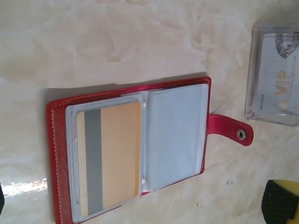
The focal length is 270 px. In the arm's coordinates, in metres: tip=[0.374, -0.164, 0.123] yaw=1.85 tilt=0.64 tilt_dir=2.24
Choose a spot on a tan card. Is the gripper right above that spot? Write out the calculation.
Tan card: pixel (115, 156)
Where the gripper would land: (45, 116)
Error right in the picture ≈ 0.051 m
Error up in the picture ≈ -0.040 m
Picture right, in the arm's axes = (cos(yaw), sin(yaw)) = (cos(1.85), sin(1.85)) = (-0.276, 0.961)
Picture up, in the arm's axes = (-sin(yaw), cos(yaw)) = (-0.961, -0.276)
Move = error right · picture right + error up · picture up = 0.051 · (-0.276, 0.961) + (-0.040) · (-0.961, -0.276) = (0.024, 0.060) m
New position = tip + move = (0.374, -0.164) + (0.024, 0.060) = (0.398, -0.104) m
Length of the move = √(0.024² + 0.060²) = 0.065 m
Lined up (within 0.02 m)? 0.065 ≥ 0.02, so no
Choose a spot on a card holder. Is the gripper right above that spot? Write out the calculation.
Card holder: pixel (131, 153)
Where the gripper would land: (45, 116)
Error right in the picture ≈ 0.066 m
Error up in the picture ≈ -0.041 m
Picture right, in the arm's axes = (cos(yaw), sin(yaw)) = (cos(1.85), sin(1.85)) = (-0.276, 0.961)
Picture up, in the arm's axes = (-sin(yaw), cos(yaw)) = (-0.961, -0.276)
Move = error right · picture right + error up · picture up = 0.066 · (-0.276, 0.961) + (-0.041) · (-0.961, -0.276) = (0.021, 0.075) m
New position = tip + move = (0.374, -0.164) + (0.021, 0.075) = (0.395, -0.089) m
Length of the move = √(0.021² + 0.075²) = 0.078 m
Lined up (within 0.02 m)? 0.078 ≥ 0.02, so no
